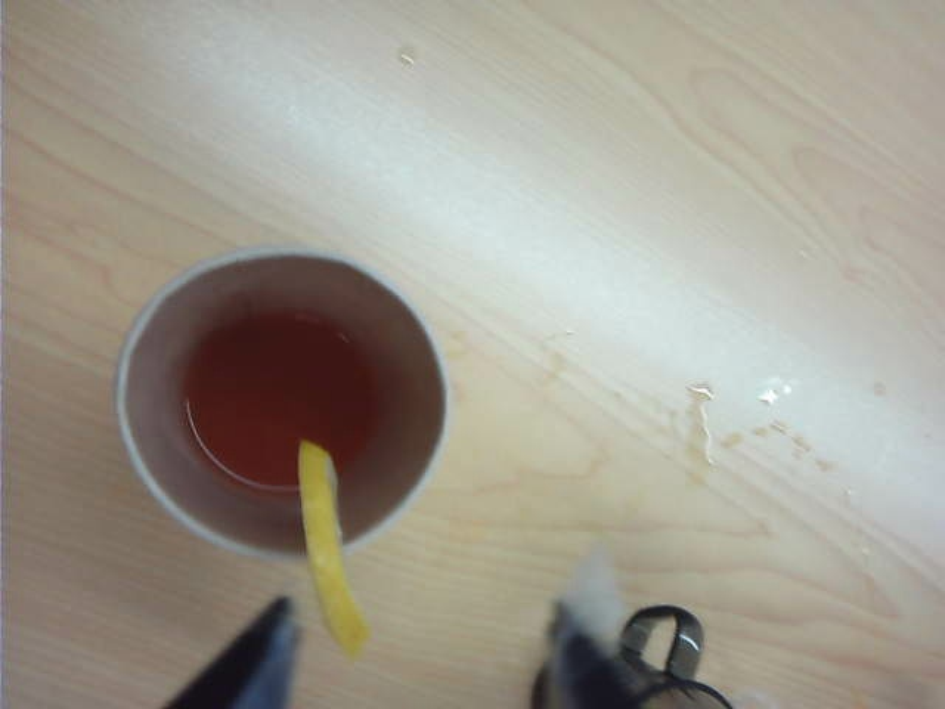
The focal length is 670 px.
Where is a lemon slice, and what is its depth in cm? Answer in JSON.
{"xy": [343, 616], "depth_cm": 14.1}
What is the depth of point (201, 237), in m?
0.244
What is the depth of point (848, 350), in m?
0.340
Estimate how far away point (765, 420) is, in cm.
32.0
